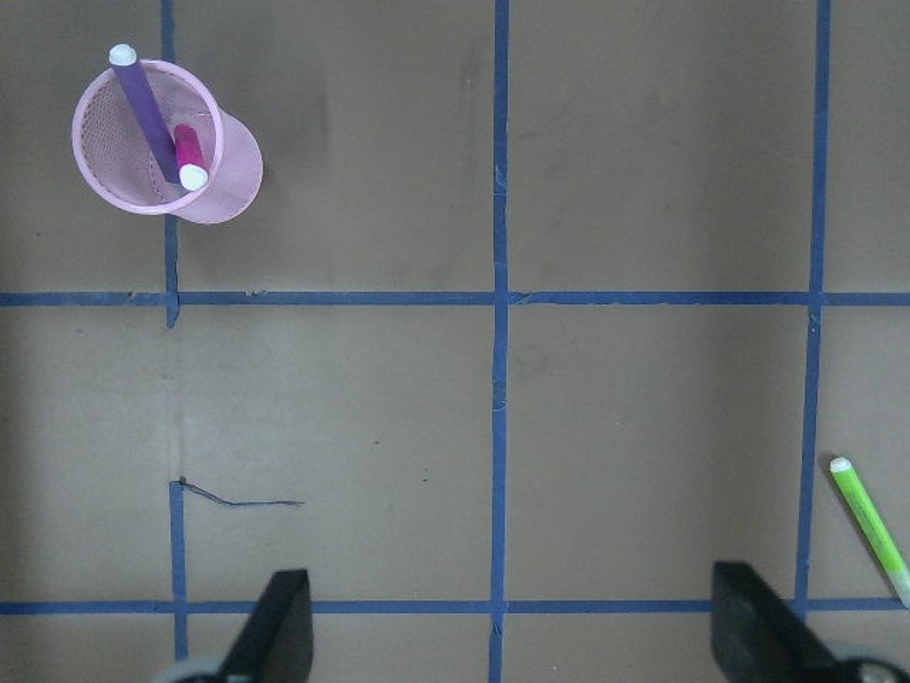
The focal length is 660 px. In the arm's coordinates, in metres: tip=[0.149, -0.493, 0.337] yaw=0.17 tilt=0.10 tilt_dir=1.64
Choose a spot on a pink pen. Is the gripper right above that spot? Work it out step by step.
Pink pen: pixel (194, 177)
Spot straight below the gripper: (471, 413)
Error right in the picture ≈ -0.164 m
Error up in the picture ≈ 0.157 m
Picture right, in the arm's axes = (cos(yaw), sin(yaw)) = (cos(0.17), sin(0.17)) = (0.986, 0.169)
Picture up, in the arm's axes = (-sin(yaw), cos(yaw)) = (-0.169, 0.986)
Move = error right × picture right + error up × picture up = -0.164 × (0.986, 0.169) + 0.157 × (-0.169, 0.986) = (-0.188, 0.127) m
Goal = tip + move = (0.149, -0.493) + (-0.188, 0.127) = (-0.039, -0.366) m
Distance to move = √((-0.188)² + 0.127²) = 0.227 m
Lined up (within 0.02 m)? 0.227 ≥ 0.02, so no
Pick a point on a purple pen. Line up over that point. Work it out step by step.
Purple pen: pixel (128, 67)
Spot straight below the gripper: (471, 413)
Error right in the picture ≈ -0.178 m
Error up in the picture ≈ 0.203 m
Picture right, in the arm's axes = (cos(yaw), sin(yaw)) = (cos(0.17), sin(0.17)) = (0.986, 0.169)
Picture up, in the arm's axes = (-sin(yaw), cos(yaw)) = (-0.169, 0.986)
Move = error right × picture right + error up × picture up = -0.178 × (0.986, 0.169) + 0.203 × (-0.169, 0.986) = (-0.210, 0.170) m
Goal = tip + move = (0.149, -0.493) + (-0.210, 0.170) = (-0.061, -0.323) m
Distance to move = √((-0.210)² + 0.170²) = 0.270 m
Lined up to begin with (within 0.02 m)? 0.270 ≥ 0.02, so no
